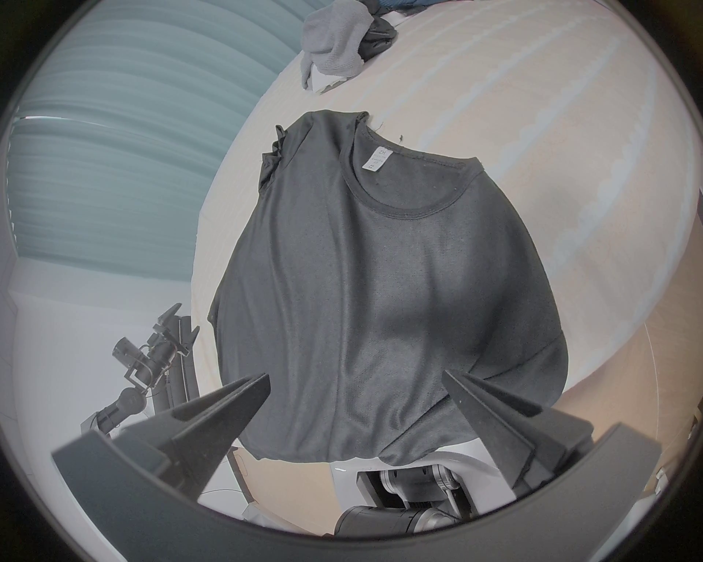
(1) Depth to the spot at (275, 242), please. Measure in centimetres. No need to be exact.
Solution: Somewhere near 28 centimetres.
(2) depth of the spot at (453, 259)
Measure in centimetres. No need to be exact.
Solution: Roughly 13 centimetres.
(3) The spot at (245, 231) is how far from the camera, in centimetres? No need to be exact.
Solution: Close to 36 centimetres.
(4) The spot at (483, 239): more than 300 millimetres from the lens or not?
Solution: no
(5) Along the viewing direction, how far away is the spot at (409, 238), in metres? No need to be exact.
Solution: Looks like 0.15 metres.
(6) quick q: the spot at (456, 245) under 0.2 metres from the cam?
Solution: yes
